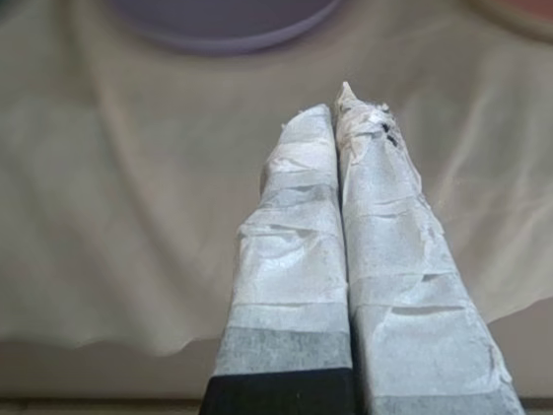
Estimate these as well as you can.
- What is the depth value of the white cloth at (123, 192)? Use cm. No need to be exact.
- About 46 cm
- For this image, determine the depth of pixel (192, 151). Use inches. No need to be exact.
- About 17 in
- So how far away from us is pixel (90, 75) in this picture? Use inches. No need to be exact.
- About 17 in
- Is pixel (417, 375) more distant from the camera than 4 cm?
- Yep
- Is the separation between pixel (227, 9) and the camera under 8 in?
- Nope
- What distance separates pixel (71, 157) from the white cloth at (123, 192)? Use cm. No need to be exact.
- About 4 cm
